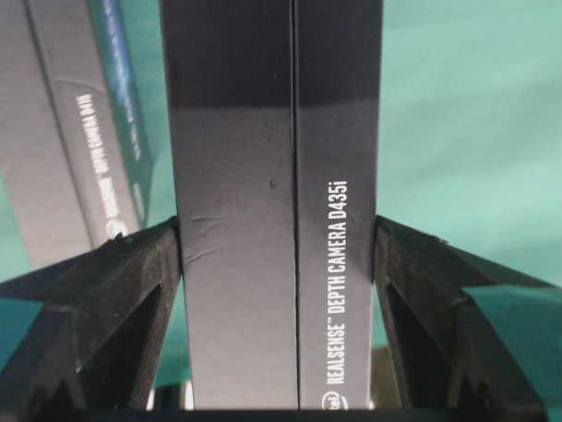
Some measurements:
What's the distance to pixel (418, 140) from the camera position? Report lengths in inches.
approximately 15.0 inches

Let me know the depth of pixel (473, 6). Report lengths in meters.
approximately 0.343 meters

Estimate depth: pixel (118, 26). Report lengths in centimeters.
approximately 30.0 centimeters

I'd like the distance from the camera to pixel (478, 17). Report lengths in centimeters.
approximately 34.6 centimeters

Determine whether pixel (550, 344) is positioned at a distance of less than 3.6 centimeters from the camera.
no

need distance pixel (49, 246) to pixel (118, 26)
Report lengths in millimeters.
approximately 117 millimeters

